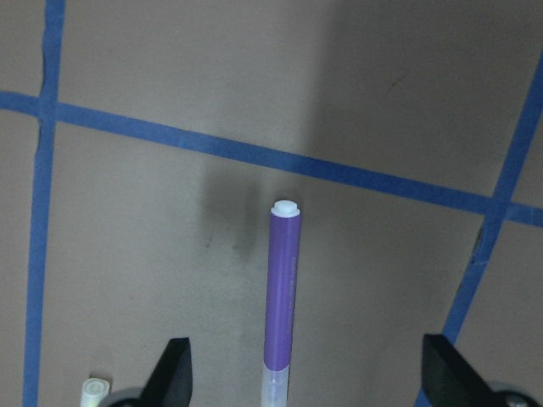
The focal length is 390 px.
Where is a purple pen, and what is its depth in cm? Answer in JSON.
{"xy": [285, 220], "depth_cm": 20.5}
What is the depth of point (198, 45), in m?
0.191
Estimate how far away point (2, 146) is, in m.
0.207
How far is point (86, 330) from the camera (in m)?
0.235
